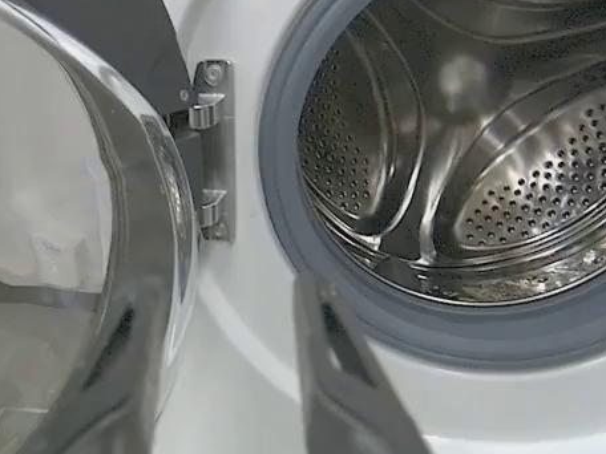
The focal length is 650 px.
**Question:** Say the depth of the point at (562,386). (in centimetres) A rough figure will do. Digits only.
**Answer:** 51

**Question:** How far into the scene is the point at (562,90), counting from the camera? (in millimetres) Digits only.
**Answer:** 772

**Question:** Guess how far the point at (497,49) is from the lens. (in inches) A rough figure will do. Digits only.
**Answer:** 30

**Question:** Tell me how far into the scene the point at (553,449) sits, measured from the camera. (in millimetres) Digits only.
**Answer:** 523

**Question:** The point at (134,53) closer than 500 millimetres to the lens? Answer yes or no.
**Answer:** Yes.

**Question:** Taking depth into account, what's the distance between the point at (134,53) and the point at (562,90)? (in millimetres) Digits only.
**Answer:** 559

